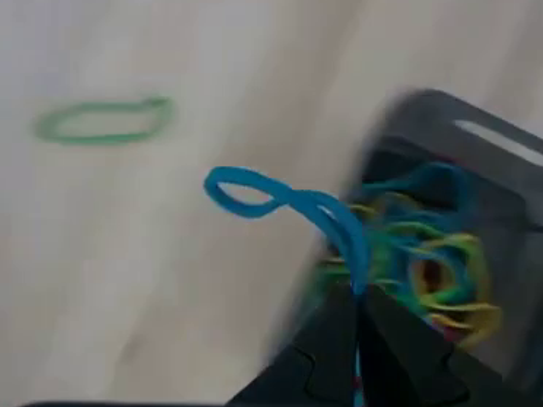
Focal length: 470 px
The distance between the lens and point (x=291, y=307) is 296mm.
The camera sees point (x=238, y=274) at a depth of 297mm.
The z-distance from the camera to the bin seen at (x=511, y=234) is 294mm.
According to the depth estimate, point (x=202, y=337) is 297mm from the camera.
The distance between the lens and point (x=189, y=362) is 298mm.
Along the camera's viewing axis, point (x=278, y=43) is 293mm out.
